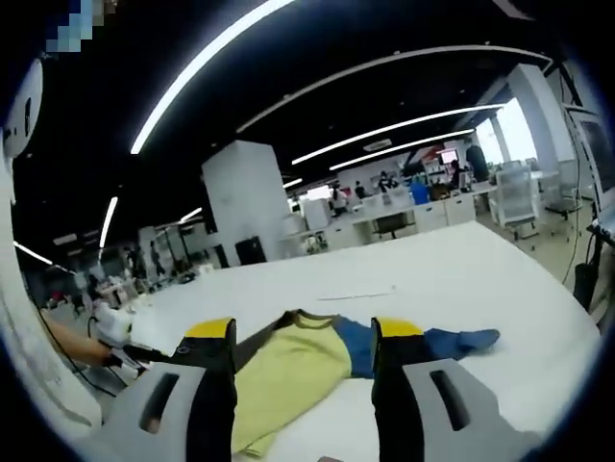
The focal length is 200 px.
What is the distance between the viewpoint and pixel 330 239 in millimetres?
2628

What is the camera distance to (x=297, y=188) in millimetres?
6117

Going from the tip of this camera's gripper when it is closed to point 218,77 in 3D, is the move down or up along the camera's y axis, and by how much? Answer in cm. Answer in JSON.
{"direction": "up", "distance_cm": 191.8}

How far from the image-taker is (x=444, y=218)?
1.916m

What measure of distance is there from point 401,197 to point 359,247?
1.533m

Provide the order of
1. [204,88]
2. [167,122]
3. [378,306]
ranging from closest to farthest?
[378,306], [204,88], [167,122]

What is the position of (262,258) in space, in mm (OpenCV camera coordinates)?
(-628, 414, 3107)

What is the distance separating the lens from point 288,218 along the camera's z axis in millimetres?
2965

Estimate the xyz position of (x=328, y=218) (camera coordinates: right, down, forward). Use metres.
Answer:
(0.343, -0.176, 2.794)

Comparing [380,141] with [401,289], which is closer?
[401,289]

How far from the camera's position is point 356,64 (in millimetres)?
2025

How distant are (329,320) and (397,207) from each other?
2.209 m

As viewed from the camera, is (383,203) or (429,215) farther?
(383,203)

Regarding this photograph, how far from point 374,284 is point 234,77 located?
105.06 inches

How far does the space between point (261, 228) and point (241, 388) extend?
295.9cm

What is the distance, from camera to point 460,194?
1.795 metres

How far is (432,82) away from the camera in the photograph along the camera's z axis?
8.378ft

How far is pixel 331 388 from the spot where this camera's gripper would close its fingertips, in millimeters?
252

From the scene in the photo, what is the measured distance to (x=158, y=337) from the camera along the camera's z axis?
58.4 cm

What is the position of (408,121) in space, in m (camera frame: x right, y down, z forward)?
(2.616, -2.722, 4.020)

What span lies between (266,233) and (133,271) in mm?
4430

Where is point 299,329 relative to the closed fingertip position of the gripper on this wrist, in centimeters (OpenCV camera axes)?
(-2.2, 20.3, 36.6)

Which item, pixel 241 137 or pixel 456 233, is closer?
pixel 456 233

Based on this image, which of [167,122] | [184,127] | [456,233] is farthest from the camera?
[184,127]

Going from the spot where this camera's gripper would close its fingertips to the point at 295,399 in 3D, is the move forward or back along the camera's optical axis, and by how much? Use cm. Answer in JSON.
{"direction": "forward", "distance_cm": 12.8}

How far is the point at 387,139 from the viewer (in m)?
5.323

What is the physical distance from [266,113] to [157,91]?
5.658 feet
